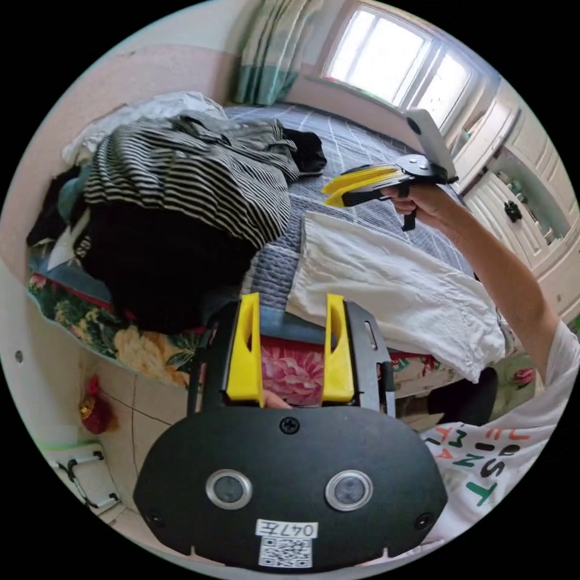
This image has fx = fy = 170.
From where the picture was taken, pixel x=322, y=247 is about 29 cm away.
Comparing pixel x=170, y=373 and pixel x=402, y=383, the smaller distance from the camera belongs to pixel x=170, y=373.
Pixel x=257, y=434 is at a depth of 4 cm.
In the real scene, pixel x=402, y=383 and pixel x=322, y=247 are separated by 31 cm, point to point.
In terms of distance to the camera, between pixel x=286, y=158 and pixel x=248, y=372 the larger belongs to pixel x=286, y=158.
